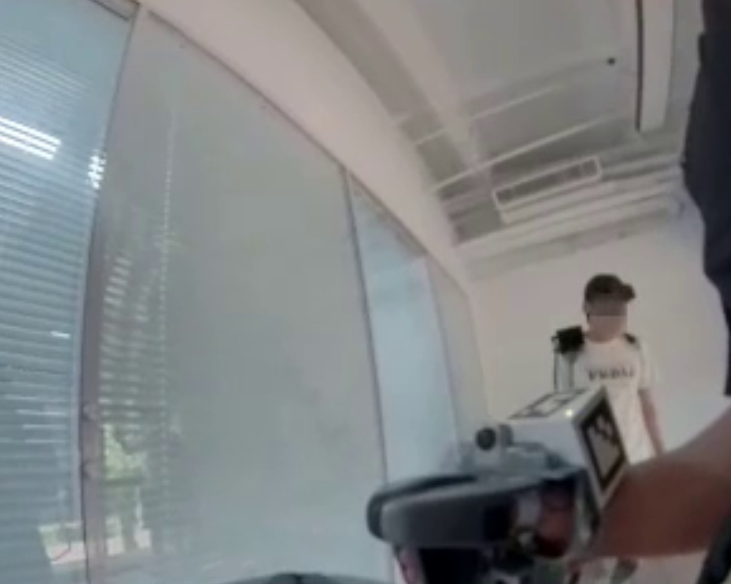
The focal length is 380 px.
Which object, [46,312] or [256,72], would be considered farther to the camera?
[256,72]

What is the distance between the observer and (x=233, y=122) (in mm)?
1137

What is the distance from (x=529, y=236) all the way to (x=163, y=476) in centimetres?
332.9

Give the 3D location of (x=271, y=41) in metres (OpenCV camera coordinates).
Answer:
(-0.355, -1.120, 1.587)

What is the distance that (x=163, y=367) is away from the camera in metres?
0.652

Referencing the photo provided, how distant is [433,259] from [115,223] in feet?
7.552

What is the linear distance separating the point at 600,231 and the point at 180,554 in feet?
12.997

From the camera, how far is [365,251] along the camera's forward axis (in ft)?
5.580

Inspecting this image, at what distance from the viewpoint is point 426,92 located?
267.0 centimetres

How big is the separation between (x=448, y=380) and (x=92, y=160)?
209.3cm

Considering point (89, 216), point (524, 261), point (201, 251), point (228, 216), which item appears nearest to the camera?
point (89, 216)

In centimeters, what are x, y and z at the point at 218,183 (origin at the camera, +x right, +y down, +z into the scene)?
(-37.7, -30.4, 98.6)

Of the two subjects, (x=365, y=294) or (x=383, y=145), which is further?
(x=383, y=145)

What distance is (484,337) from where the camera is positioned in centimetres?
346.3

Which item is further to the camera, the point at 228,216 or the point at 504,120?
the point at 504,120

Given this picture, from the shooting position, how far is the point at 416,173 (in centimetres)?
307.4

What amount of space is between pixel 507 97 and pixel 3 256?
317.6cm

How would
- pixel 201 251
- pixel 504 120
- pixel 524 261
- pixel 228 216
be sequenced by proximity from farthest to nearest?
pixel 524 261 > pixel 504 120 > pixel 228 216 > pixel 201 251

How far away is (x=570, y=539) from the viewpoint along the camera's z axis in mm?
197

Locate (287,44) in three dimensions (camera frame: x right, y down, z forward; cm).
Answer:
(-31.3, -118.6, 171.8)

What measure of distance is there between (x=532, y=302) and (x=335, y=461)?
289.7cm

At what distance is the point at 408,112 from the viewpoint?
2.965 metres

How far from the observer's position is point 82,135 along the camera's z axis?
0.658 m
